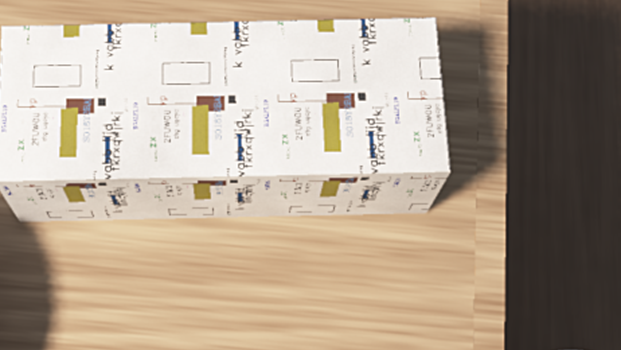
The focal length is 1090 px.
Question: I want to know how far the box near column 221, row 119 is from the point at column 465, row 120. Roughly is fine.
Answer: They're about 14 cm apart.

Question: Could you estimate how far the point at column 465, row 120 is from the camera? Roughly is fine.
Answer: Approximately 55 cm.

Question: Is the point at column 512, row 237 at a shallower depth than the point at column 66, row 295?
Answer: no

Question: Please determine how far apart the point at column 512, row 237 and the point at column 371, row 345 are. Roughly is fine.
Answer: Roughly 36 cm.

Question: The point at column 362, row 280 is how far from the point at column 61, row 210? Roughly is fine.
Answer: About 15 cm apart.

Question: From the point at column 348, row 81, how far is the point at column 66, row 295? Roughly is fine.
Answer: Approximately 17 cm.

